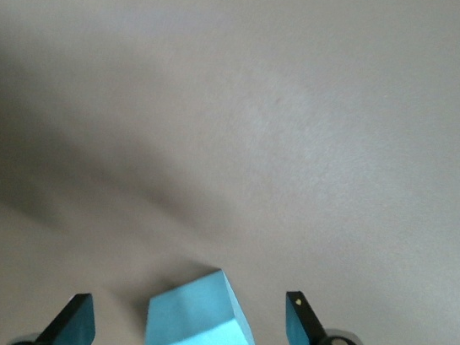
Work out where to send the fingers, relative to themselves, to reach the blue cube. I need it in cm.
Move 0.5 centimetres right, 3.9 centimetres down and 2.6 centimetres forward.
